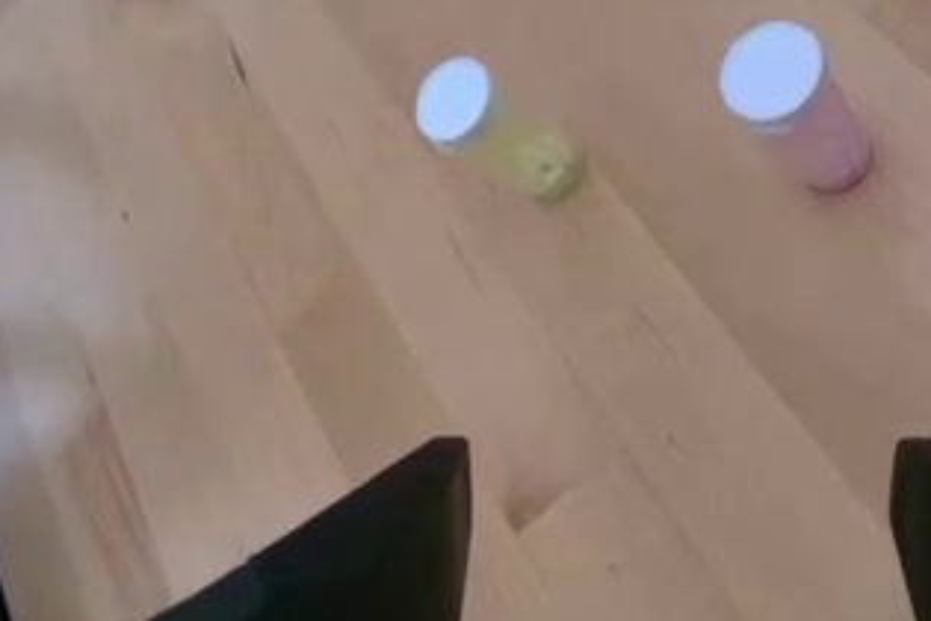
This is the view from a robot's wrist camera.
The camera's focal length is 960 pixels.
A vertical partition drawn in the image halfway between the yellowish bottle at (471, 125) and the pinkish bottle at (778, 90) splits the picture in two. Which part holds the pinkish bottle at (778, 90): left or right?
right

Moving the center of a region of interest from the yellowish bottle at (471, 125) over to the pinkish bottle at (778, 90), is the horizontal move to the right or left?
right

